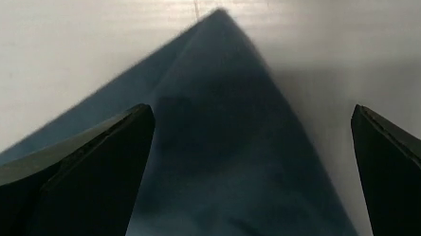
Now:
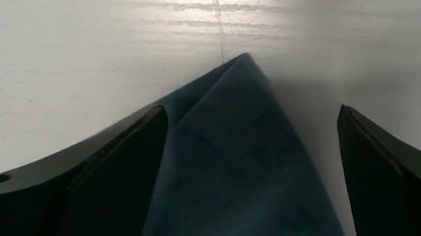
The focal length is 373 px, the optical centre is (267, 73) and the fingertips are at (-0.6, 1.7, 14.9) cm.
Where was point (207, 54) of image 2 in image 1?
[182, 15]
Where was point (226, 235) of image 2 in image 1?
[216, 198]
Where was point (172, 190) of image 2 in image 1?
[157, 154]
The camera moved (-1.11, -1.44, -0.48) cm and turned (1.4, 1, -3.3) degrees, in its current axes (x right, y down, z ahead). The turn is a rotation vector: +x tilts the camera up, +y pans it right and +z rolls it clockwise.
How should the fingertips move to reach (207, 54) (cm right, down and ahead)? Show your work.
In image 1: (182, 15)
Lens distortion: small
With the camera's turn undone = (182, 15) rotated by (-1.4, -1, 3.3) degrees = (179, 19)
Disparity in y = 19 - 54 = -35 px
Pixels from centre = 19 - 73 = -54 px
Depth = (focal length * move down - pixels from centre * move ahead) / disparity = (373 * (-1.44) - (-54) * (-0.48)) / (-35) = (-537.12 - 25.92) / (-35) = -563.04 / (-35) = 16.1 cm
Right of the camera = (x - centre x) * depth / focal length = (207 - 267) * 16.1 / 373 = -2.6 cm
Down from the camera = (y - centre y) * depth / focal length = (54 - 73) * 16.1 / 373 = -0.8 cm
Offset = (right, down, depth) - fingertips = (-2.6, -0.8, 16.1) - (-0.6, 1.7, 14.9) = (-2.0, -2.5, 1.2) cm
Would closing now pinch that exact spot? no
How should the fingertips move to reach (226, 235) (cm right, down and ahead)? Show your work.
In image 1: (216, 198)
Lens distortion: small
With the camera's turn undone = (216, 198) rotated by (-1.4, -1, 3.3) degrees = (201, 205)
Disparity in y = 205 - 235 = -30 px
Pixels from centre = 205 - 73 = 132 px
Depth = (focal length * move down - pixels from centre * move ahead) / disparity = (373 * (-1.44) - 132 * (-0.48)) / (-30) = (-537.12 - (-63.36)) / (-30) = -473.76 / (-30) = 15.8 cm
Right of the camera = (x - centre x) * depth / focal length = (226 - 267) * 15.8 / 373 = -1.7 cm
Down from the camera = (y - centre y) * depth / focal length = (235 - 73) * 15.8 / 373 = 6.9 cm
Offset = (right, down, depth) - fingertips = (-1.7, 6.9, 15.8) - (-0.6, 1.7, 14.9) = (-1.1, 5.2, 0.9) cm
Would closing now pinch that exact spot? no
